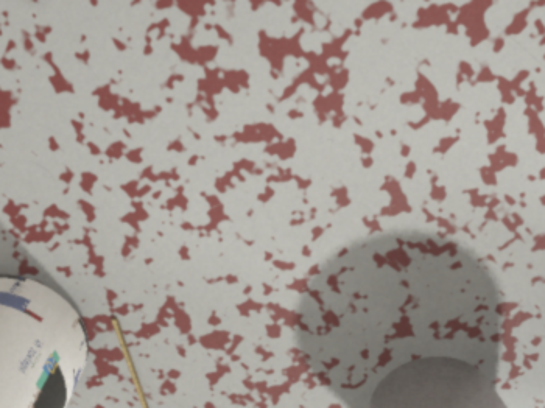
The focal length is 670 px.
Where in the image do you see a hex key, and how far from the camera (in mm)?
(139, 386), 314 mm

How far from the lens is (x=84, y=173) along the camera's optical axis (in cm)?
27.7

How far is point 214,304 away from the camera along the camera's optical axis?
298 millimetres

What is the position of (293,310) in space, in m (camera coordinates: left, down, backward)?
(-0.009, 0.048, -0.298)

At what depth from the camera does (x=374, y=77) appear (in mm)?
259

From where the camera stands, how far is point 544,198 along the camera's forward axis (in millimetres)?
274

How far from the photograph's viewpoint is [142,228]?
0.285 metres

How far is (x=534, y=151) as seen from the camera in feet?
0.877

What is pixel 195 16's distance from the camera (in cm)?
25.3

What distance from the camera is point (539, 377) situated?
308mm
